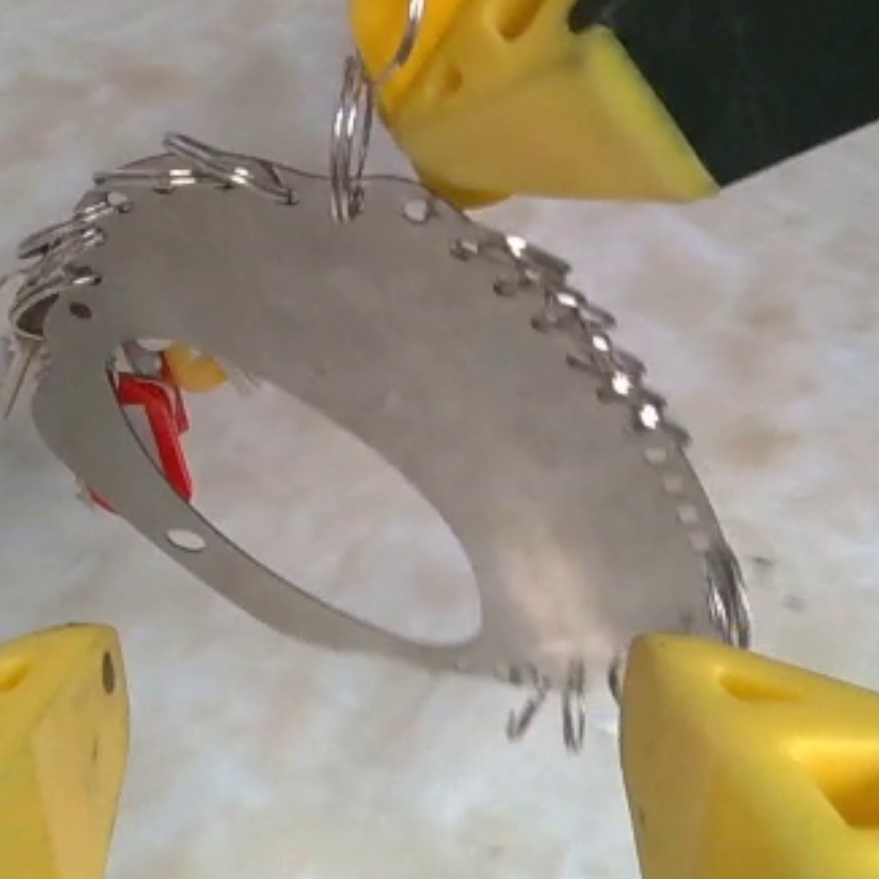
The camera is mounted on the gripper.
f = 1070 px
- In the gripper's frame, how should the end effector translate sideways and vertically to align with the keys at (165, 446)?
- Left by 4.1 cm, down by 4.5 cm
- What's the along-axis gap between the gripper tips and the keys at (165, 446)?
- About 10.4 cm
